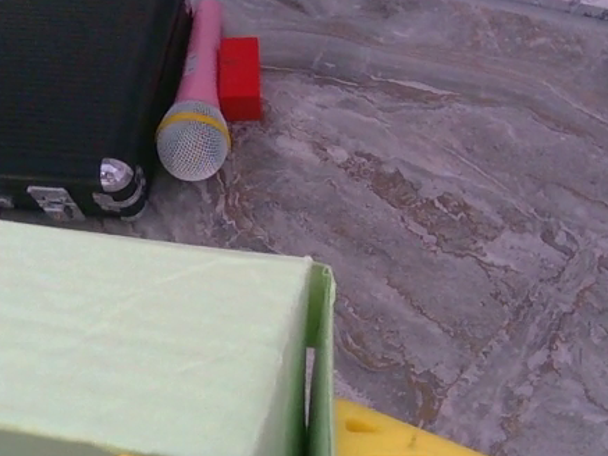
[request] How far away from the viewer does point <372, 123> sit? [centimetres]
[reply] 42.4 centimetres
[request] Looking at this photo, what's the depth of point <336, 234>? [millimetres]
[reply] 381 millimetres
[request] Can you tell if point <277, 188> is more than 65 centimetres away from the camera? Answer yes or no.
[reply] no
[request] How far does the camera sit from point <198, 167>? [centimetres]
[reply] 36.9 centimetres
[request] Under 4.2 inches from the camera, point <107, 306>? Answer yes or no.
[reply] yes
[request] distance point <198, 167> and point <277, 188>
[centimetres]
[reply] 6.1 centimetres
